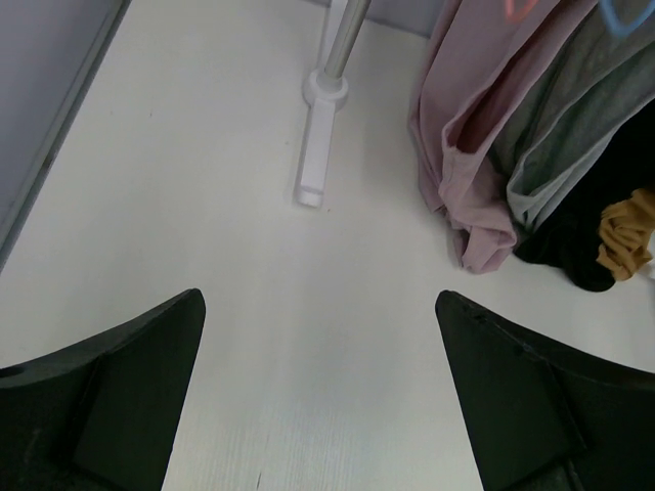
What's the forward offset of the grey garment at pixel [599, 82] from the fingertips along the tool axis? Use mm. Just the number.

277

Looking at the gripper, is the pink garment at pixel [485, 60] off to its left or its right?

right

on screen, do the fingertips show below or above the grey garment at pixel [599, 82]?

Below.

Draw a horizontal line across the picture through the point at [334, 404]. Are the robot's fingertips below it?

No.

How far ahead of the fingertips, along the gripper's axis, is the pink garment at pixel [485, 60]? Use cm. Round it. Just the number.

28

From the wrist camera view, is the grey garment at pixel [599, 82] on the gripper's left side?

No.

